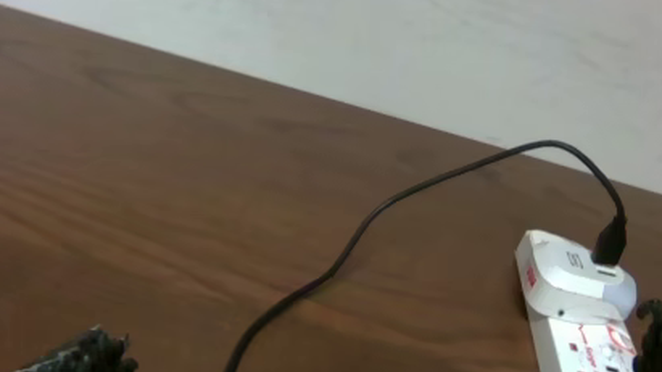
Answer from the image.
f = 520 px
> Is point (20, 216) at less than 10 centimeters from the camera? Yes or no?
No.
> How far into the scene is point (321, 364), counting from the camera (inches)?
Its depth is about 11.4 inches.
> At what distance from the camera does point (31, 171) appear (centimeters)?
38.1 centimeters.
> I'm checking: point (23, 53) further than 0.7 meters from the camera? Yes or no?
No.
